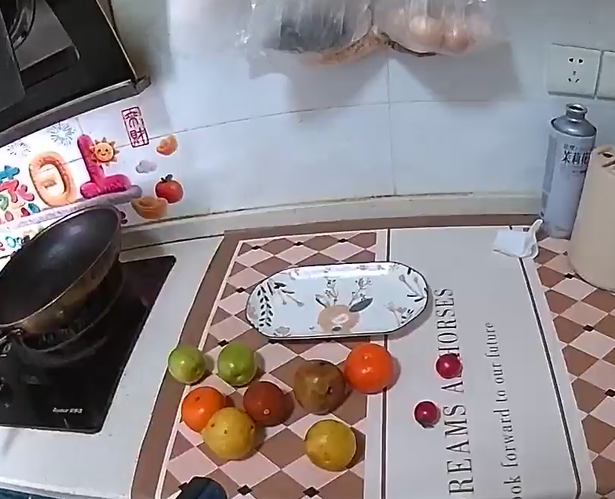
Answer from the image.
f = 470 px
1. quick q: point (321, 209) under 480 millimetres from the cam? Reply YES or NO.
NO
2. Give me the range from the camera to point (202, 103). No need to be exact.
811 millimetres
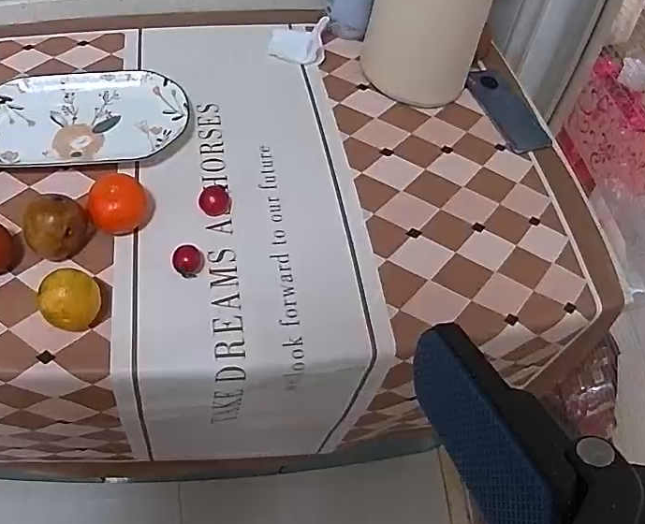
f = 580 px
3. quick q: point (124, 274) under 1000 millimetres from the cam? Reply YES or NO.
YES
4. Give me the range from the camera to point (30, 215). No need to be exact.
504 millimetres
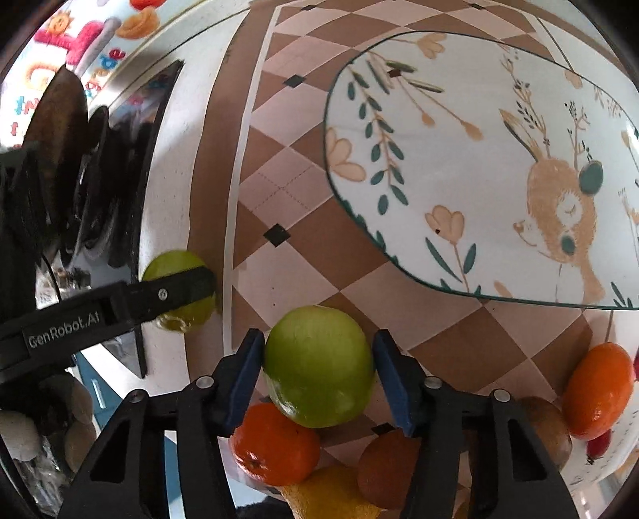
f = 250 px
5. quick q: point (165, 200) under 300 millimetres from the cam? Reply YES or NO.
YES
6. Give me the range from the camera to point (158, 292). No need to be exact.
111 millimetres
